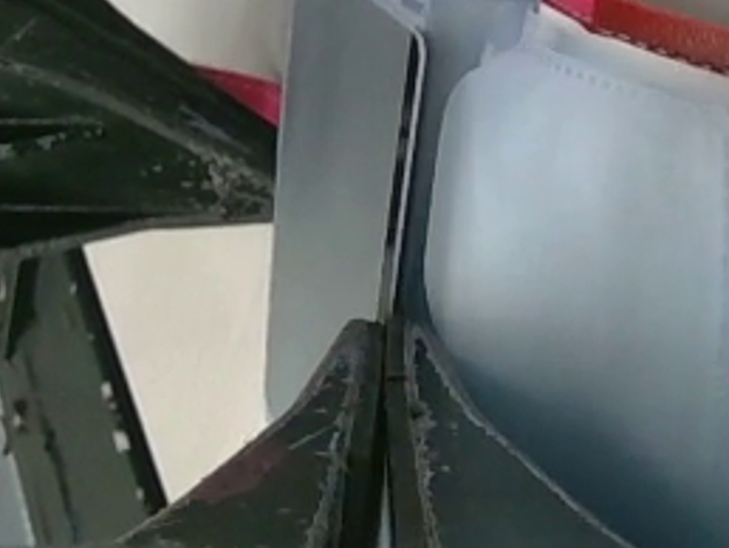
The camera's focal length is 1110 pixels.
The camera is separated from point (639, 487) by 109 mm.
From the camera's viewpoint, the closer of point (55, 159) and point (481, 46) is point (481, 46).
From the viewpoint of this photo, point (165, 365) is 304 mm away.
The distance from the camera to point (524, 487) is 90 mm.
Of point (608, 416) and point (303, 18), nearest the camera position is point (608, 416).
